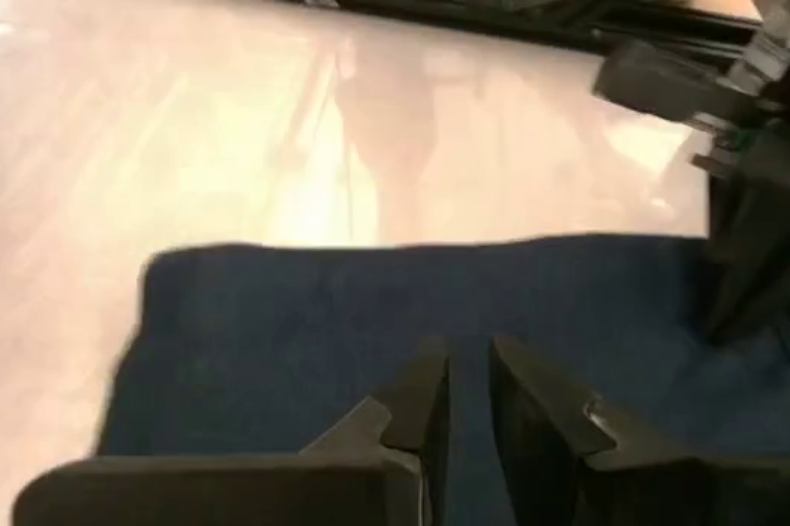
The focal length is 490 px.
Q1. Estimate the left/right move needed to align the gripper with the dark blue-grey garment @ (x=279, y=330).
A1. Measured sideways from the fingers, the position of the dark blue-grey garment @ (x=279, y=330) is 7.7 cm left.

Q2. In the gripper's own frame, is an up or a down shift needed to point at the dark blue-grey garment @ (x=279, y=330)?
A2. In the gripper frame, pointing straight at the dark blue-grey garment @ (x=279, y=330) requires the gripper to move down.

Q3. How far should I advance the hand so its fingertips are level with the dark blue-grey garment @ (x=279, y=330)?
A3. Moving straight along its axis, the tool tip reaches the level of the dark blue-grey garment @ (x=279, y=330) after 10.5 cm.

